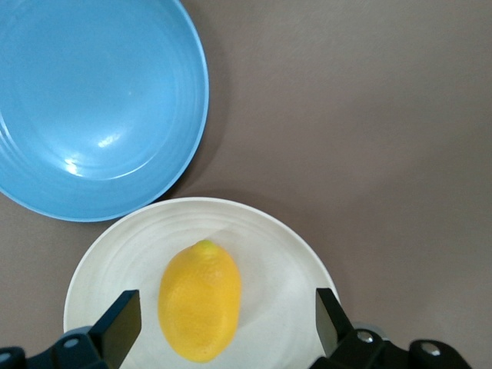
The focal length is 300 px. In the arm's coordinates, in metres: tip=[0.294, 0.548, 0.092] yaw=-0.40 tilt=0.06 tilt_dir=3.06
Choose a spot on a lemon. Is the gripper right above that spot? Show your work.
Lemon: at (198, 303)
Going straight down, the gripper lands at: (239, 246)
Offset right in the picture ≈ -0.023 m
Offset up in the picture ≈ -0.022 m
Picture right, in the arm's axes = (cos(yaw), sin(yaw)) = (cos(-0.40), sin(-0.40)) = (0.921, -0.389)
Picture up, in the arm's axes = (-sin(yaw), cos(yaw)) = (0.389, 0.921)
Move = offset right × picture right + offset up × picture up = -0.023 × (0.921, -0.389) + (-0.022) × (0.389, 0.921) = (-0.030, -0.011) m
Target = tip + move = (0.294, 0.548) + (-0.030, -0.011) = (0.264, 0.537) m
Distance to move = √((-0.030)² + (-0.011)²) = 0.032 m
Lined up (within 0.02 m)? 0.032 ≥ 0.02, so no
